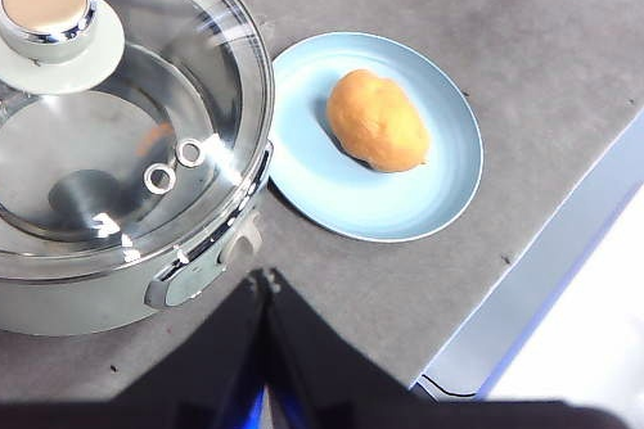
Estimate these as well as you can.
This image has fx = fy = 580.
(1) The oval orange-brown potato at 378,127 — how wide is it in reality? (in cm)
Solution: 6 centimetres wide.
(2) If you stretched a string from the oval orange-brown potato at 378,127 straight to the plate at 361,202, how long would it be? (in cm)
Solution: Best guess: 6 centimetres.
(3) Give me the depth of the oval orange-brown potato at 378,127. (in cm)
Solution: It's roughly 46 centimetres from the lens.
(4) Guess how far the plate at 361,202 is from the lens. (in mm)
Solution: 475 millimetres or so.
